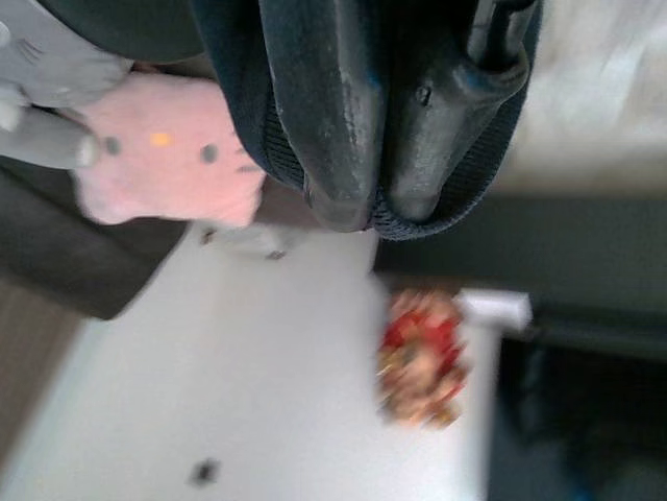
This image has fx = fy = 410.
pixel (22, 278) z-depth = 95.2cm
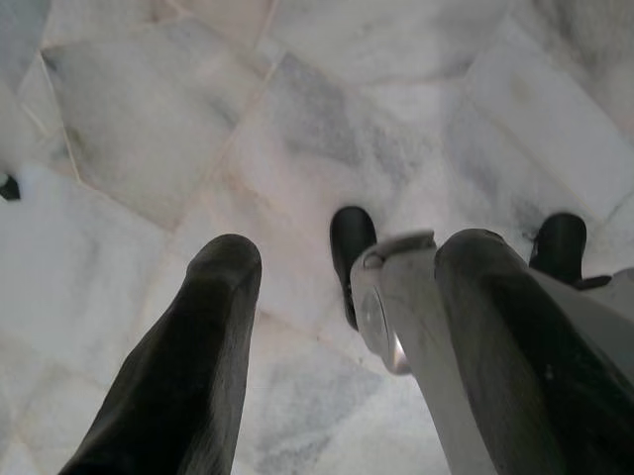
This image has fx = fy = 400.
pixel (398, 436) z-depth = 63.5cm
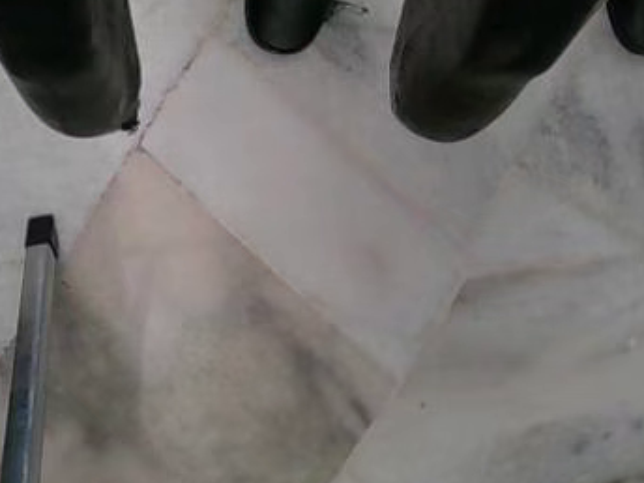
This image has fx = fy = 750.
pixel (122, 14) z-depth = 8.5cm
